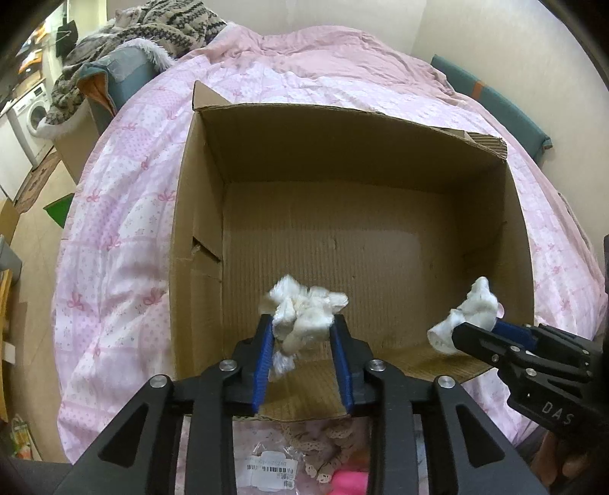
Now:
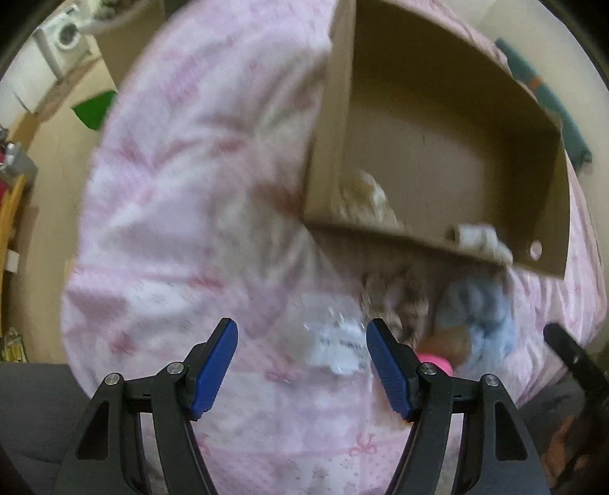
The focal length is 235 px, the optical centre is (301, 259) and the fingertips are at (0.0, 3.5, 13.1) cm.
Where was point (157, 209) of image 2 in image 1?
[103, 364]
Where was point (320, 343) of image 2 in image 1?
[247, 469]
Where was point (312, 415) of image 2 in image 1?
out of view
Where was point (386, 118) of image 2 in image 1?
[287, 234]
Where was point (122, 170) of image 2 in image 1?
[76, 318]
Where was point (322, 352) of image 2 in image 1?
[249, 476]
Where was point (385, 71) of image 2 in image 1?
[279, 174]
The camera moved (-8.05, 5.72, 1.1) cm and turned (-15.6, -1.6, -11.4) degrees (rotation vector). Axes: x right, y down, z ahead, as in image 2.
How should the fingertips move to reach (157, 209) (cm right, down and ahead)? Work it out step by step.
Match in image 1: (103, 364)
Lens distortion: too large to triangulate
Depth ~ 15.4 cm
Right of the camera ~ -11.2 cm
Down from the camera ~ -3.9 cm
Offset = (right, down, depth) - fingertips = (-11.2, -3.9, 15.4) - (0.0, 3.5, 13.1) = (-11.2, -7.4, 2.3) cm
Between the fingers? no
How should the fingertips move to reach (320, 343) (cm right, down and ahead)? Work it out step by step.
Match in image 1: (247, 469)
Lens distortion: too large to triangulate
Depth ~ 15.9 cm
Right of the camera ~ 1.3 cm
Down from the camera ~ 6.0 cm
Offset = (right, down, depth) - fingertips = (1.3, 6.0, 15.9) - (0.0, 3.5, 13.1) = (1.3, 2.5, 2.8) cm
Between the fingers? no
